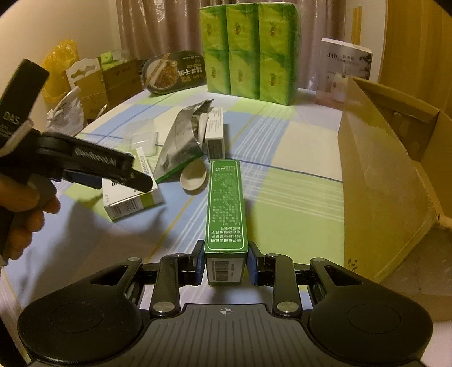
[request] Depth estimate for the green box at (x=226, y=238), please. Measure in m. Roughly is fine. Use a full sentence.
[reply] The green box at (x=226, y=238) lies at roughly 0.13 meters from the camera.
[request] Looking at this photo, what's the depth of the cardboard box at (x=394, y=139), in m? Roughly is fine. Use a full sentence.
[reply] The cardboard box at (x=394, y=139) is at a depth of 0.10 meters.
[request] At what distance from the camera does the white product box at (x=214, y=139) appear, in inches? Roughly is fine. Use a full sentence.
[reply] The white product box at (x=214, y=139) is at a depth of 11 inches.
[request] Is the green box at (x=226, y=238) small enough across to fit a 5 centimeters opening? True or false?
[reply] True.
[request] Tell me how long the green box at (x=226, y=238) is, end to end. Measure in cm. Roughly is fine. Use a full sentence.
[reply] Measured end to end, the green box at (x=226, y=238) is approximately 10 centimeters.
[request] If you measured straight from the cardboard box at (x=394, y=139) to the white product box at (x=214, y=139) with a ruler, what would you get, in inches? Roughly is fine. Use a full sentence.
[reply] The distance from the cardboard box at (x=394, y=139) to the white product box at (x=214, y=139) is 9 inches.
